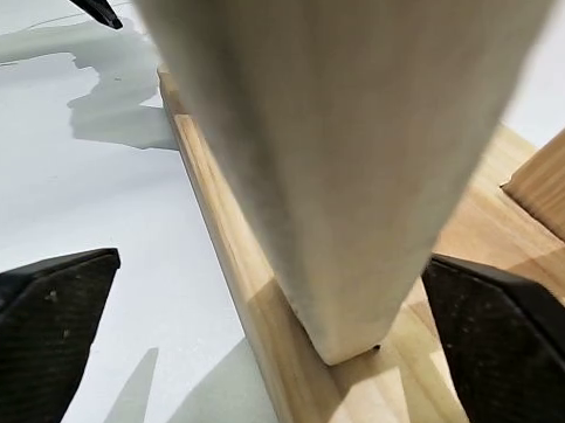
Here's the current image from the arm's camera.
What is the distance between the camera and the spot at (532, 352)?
61 mm
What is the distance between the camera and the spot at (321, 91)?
36 mm
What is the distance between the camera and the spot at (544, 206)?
159 mm
